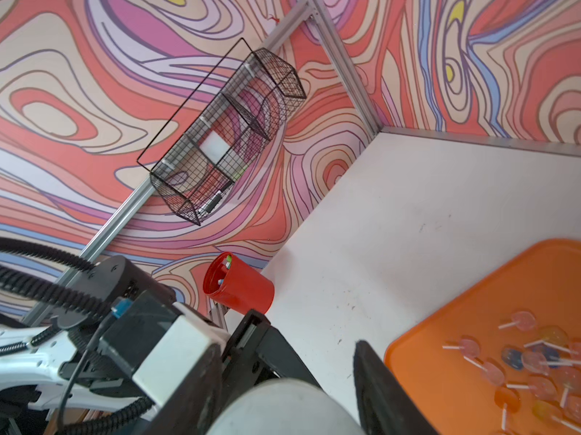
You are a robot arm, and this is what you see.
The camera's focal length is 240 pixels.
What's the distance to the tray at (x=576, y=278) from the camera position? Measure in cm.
about 30.9 cm
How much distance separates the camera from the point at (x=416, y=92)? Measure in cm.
about 58.9 cm
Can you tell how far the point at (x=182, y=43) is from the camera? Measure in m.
about 0.535 m
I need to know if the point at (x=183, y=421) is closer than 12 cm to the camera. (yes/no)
yes
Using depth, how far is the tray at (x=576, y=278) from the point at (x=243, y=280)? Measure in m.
about 0.556 m
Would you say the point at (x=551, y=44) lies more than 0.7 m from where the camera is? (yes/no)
no
